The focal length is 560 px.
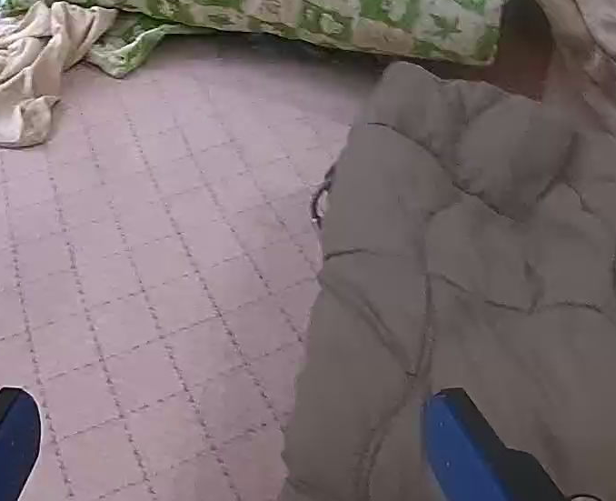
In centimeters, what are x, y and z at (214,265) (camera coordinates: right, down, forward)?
(-5.6, 0.9, 33.2)

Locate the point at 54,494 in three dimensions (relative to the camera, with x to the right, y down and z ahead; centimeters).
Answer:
(-10.8, 10.8, 20.9)

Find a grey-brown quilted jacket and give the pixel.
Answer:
(582, 307)

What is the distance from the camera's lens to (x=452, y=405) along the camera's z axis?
109 millimetres

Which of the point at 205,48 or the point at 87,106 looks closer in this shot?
the point at 87,106

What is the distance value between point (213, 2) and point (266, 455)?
0.37 meters

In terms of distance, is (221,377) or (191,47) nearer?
(221,377)

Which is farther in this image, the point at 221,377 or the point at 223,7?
the point at 223,7

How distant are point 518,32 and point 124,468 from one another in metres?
0.48

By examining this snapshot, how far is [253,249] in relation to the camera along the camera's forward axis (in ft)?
1.14

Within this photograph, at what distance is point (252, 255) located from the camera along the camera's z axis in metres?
0.34

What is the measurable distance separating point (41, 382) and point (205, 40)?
392 millimetres

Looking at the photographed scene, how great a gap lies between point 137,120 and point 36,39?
14.4 cm

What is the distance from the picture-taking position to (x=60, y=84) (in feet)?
1.41

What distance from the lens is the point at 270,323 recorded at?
308 mm

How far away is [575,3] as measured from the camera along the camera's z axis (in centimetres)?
41.4

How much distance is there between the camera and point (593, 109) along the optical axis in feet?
1.55

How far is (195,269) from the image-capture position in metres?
0.33
